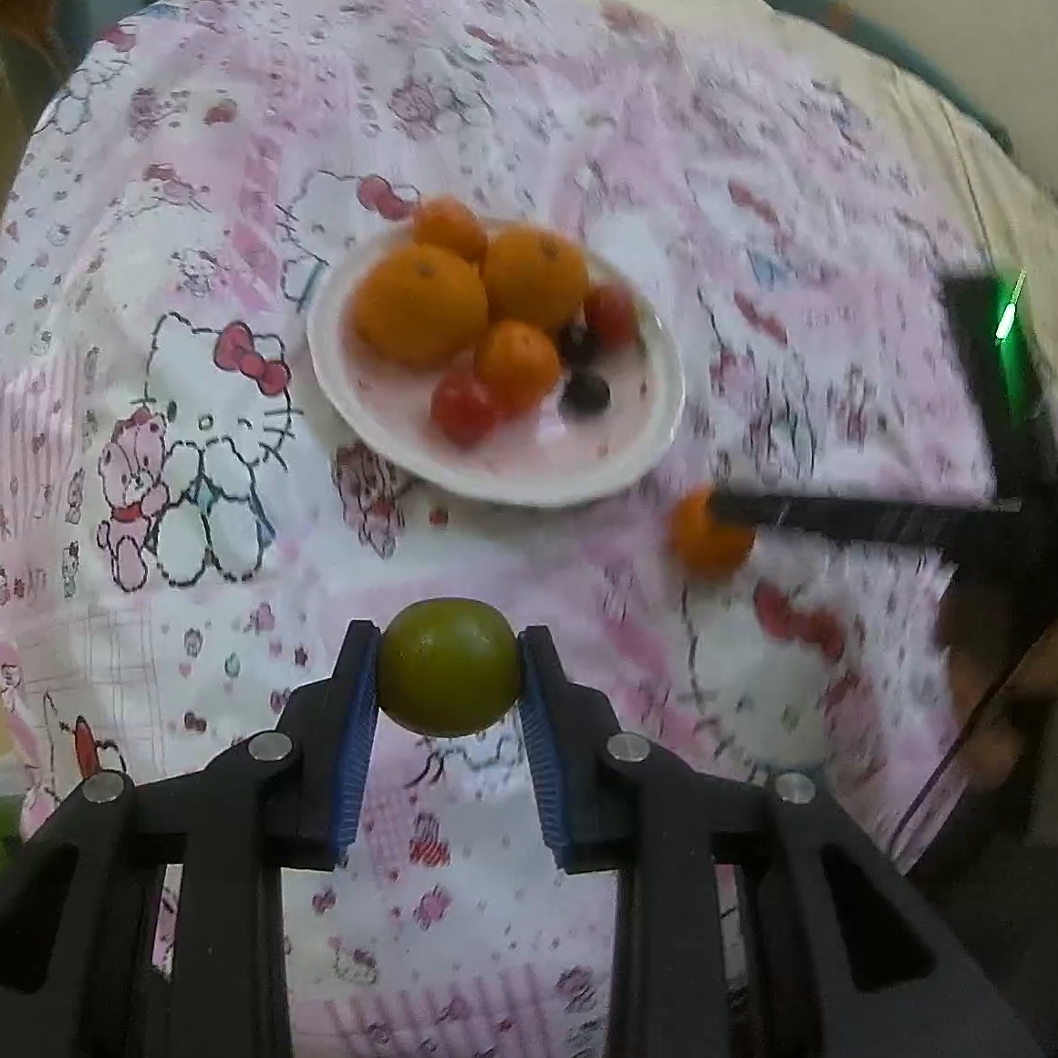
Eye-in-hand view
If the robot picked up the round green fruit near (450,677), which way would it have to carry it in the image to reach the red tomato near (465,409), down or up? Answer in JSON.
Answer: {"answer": "up"}
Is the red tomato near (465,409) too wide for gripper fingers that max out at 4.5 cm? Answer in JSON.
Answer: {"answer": false}
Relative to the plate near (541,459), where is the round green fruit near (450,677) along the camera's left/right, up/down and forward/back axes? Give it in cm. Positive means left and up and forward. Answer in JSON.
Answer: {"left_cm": 4.6, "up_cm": -5.4, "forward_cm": -16.6}
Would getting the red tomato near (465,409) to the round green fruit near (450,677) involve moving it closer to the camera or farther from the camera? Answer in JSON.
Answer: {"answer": "closer"}
